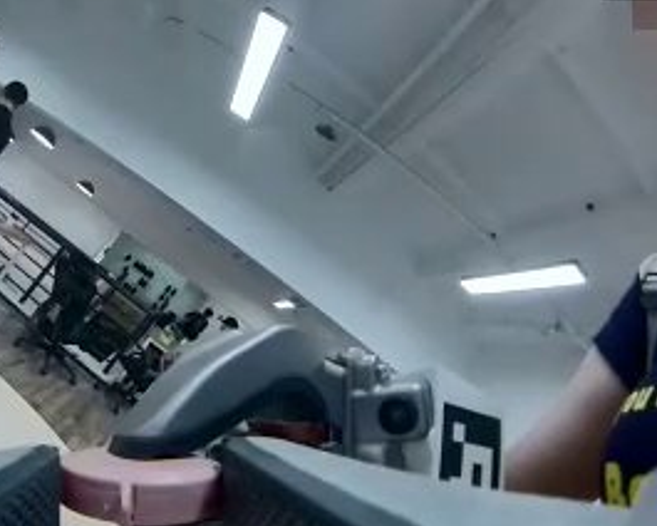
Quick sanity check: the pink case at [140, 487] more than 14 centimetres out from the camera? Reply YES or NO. NO
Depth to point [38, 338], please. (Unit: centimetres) About 267 centimetres from the camera.
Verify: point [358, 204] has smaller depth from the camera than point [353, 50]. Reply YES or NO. NO
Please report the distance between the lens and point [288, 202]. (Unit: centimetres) About 453 centimetres.
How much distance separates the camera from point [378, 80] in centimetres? It's about 323 centimetres away.
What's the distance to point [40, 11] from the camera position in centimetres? 341 centimetres from the camera.
